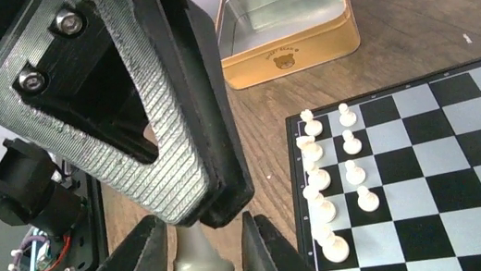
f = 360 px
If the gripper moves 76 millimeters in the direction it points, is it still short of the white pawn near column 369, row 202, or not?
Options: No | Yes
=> Yes
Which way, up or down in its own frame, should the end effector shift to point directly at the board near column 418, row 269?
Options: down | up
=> down
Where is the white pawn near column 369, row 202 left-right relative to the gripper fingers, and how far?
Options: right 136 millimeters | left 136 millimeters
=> right 136 millimeters
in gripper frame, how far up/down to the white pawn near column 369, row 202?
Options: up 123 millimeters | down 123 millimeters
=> down 123 millimeters
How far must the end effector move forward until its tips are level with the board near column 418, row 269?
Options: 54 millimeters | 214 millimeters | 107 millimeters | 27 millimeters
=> 107 millimeters
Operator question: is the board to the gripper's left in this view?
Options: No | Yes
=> No
